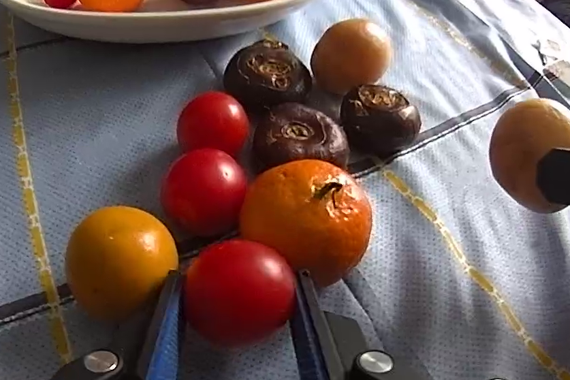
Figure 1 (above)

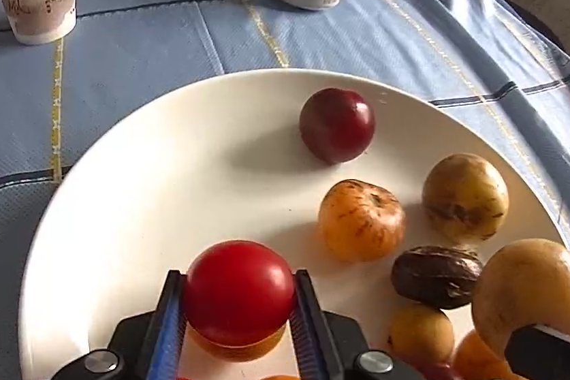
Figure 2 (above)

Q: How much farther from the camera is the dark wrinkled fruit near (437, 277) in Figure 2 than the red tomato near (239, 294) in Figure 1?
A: 50 millimeters
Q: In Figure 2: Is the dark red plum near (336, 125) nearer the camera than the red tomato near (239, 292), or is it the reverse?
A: the red tomato
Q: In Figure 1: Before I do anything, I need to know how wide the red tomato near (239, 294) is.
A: 29 millimeters
